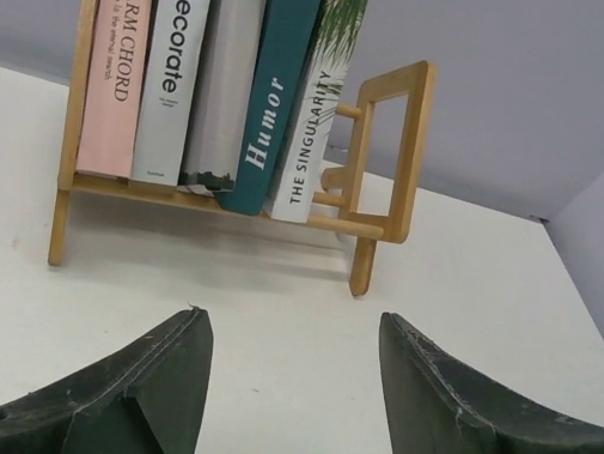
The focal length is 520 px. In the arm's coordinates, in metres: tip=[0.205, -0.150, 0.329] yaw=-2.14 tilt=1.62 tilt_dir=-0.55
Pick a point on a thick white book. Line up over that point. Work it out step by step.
Thick white book: pixel (170, 36)
Spot straight below the gripper: below the picture
Error right in the picture ≈ -0.075 m
Error up in the picture ≈ 0.327 m
Picture right, in the arm's axes = (cos(yaw), sin(yaw)) = (cos(-2.14), sin(-2.14)) = (-0.539, -0.842)
Picture up, in the arm's axes = (-sin(yaw), cos(yaw)) = (0.842, -0.539)
Move = error right × picture right + error up × picture up = -0.075 × (-0.539, -0.842) + 0.327 × (0.842, -0.539) = (0.316, -0.113) m
Goal = tip + move = (0.205, -0.150) + (0.316, -0.113) = (0.521, -0.263) m
Length of the move = √(0.316² + (-0.113)²) = 0.336 m
Already lined up (within 0.02 m)? 0.336 ≥ 0.02, so no
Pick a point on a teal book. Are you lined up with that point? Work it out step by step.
Teal book: pixel (282, 72)
Spot straight below the gripper: below the picture
Error right in the picture ≈ 0.021 m
Error up in the picture ≈ 0.335 m
Picture right, in the arm's axes = (cos(yaw), sin(yaw)) = (cos(-2.14), sin(-2.14)) = (-0.539, -0.842)
Picture up, in the arm's axes = (-sin(yaw), cos(yaw)) = (0.842, -0.539)
Move = error right × picture right + error up × picture up = 0.021 × (-0.539, -0.842) + 0.335 × (0.842, -0.539) = (0.271, -0.198) m
Goal = tip + move = (0.205, -0.150) + (0.271, -0.198) = (0.476, -0.348) m
Length of the move = √(0.271² + (-0.198)²) = 0.336 m
Lined up (within 0.02 m)? 0.336 ≥ 0.02, so no
